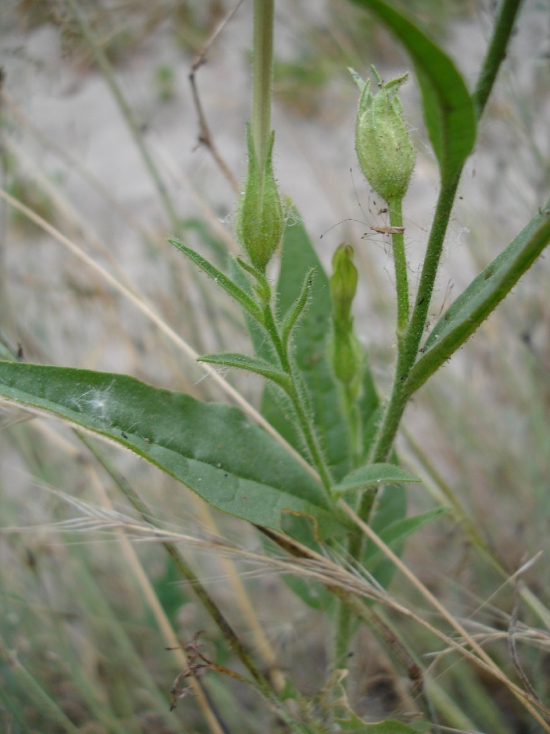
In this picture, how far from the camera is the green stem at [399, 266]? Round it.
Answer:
~13 cm
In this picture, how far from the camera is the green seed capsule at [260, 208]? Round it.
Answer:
~13 cm
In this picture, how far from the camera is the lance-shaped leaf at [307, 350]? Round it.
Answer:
~17 cm
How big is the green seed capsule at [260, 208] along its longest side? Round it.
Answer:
~2 cm
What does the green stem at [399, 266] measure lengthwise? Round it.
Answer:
~2 cm
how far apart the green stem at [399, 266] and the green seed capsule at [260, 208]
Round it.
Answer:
~2 cm
